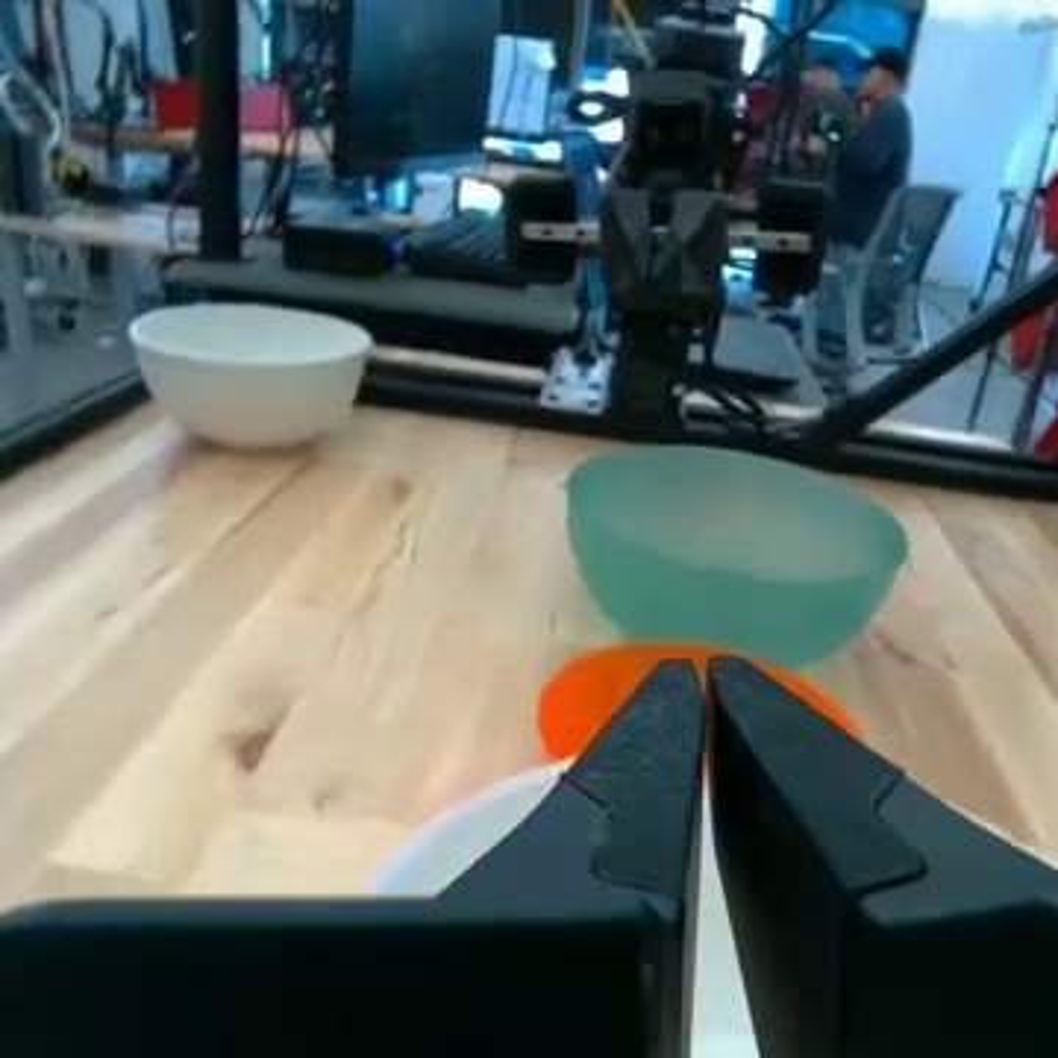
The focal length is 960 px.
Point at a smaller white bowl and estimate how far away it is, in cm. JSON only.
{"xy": [248, 365], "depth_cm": 57.4}
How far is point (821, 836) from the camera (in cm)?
6.5
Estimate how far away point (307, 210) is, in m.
1.17
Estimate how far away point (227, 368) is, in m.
0.57
